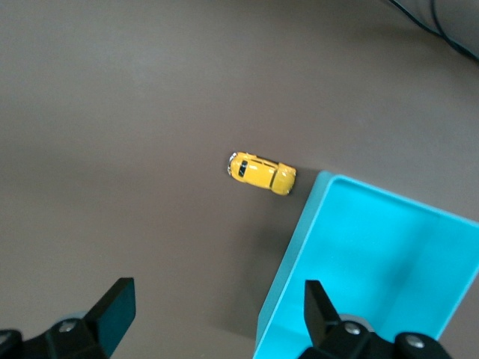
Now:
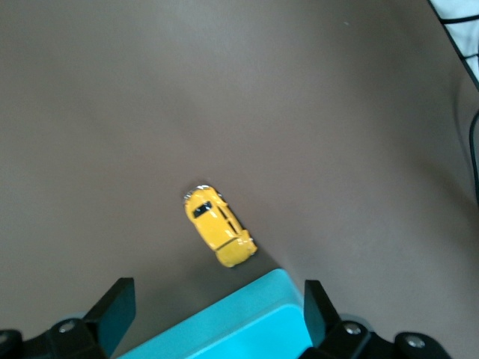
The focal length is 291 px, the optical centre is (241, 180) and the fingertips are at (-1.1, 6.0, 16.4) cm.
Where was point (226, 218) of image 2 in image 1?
[261, 162]
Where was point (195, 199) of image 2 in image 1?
[234, 167]
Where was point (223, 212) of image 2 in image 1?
[257, 161]
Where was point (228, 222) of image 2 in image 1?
[264, 164]
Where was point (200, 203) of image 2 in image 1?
[239, 166]
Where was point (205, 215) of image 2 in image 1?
[247, 171]
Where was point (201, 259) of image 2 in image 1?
[267, 199]
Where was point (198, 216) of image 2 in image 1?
[243, 174]
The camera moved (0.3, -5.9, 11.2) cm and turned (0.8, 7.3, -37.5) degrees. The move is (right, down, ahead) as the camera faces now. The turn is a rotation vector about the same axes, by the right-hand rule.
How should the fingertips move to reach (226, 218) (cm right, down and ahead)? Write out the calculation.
In image 1: (261, 162)
Lens distortion: small
Corrected for the turn = (261, 162) rotated by (-0.8, -7.3, 37.5) degrees = (232, 170)
Disparity in y = 170 - 218 = -48 px
Pixels from centre = 170 - 180 = -10 px
Depth = (focal length * move down - pixels from centre * move ahead) / disparity = (291 * (-5.9) - (-10) * 11.2) / (-48) = (-1716.9 - (-112)) / (-48) = -1604.9 / (-48) = 33.4 cm
Right of the camera = (x - centre x) * depth / focal length = (226 - 241) * 33.4 / 291 = -1.7 cm
Down from the camera = (y - centre y) * depth / focal length = (218 - 180) * 33.4 / 291 = 4.4 cm
From the fingertips = (right, down, depth) - fingertips = (-1.7, 4.4, 33.4) - (-1.1, 6.0, 16.4) = (-0.6, -1.6, 17.0) cm
Would the fingertips close on that exact spot? no
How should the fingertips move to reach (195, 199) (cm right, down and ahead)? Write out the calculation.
In image 1: (234, 167)
Lens distortion: small
Corrected for the turn = (234, 167) rotated by (-0.8, -7.3, 37.5) degrees = (207, 157)
Disparity in y = 157 - 199 = -42 px
Pixels from centre = 157 - 180 = -23 px
Depth = (focal length * move down - pixels from centre * move ahead) / disparity = (291 * (-5.9) - (-23) * 11.2) / (-42) = (-1716.9 - (-257.6)) / (-42) = -1459.3 / (-42) = 34.7 cm
Right of the camera = (x - centre x) * depth / focal length = (195 - 241) * 34.7 / 291 = -5.5 cm
Down from the camera = (y - centre y) * depth / focal length = (199 - 180) * 34.7 / 291 = 2.3 cm
From the fingertips = (right, down, depth) - fingertips = (-5.5, 2.3, 34.7) - (-1.1, 6.0, 16.4) = (-4.4, -3.7, 18.3) cm
Would the fingertips close on that exact spot? no
